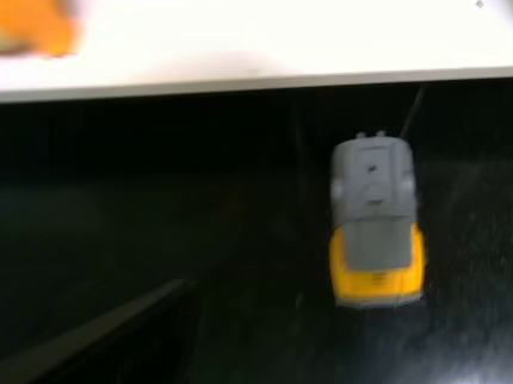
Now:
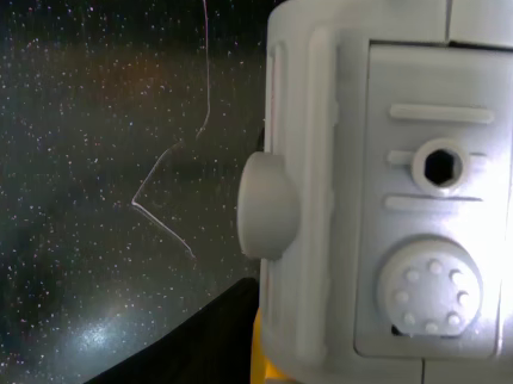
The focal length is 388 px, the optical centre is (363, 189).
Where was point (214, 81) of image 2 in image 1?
[299, 182]
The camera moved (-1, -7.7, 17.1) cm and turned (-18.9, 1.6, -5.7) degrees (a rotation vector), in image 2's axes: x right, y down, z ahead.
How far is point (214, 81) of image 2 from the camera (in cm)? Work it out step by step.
Same point in image 1: (299, 182)
Lens distortion: small
With the camera's turn undone = (299, 182) rotated by (18.9, -1.6, 5.7) degrees = (291, 40)
Parallax in x = 291 - 214 = 77 px
Pixels from centre = 291 - 363 = -72 px
Depth = (focal length × move right - pixels from centre × move ahead) / parallax = (388 × (-1) - (-72) × 17.1) / 77 = (-388 - (-1231.2)) / 77 = 843.2 / 77 = 11.0 cm
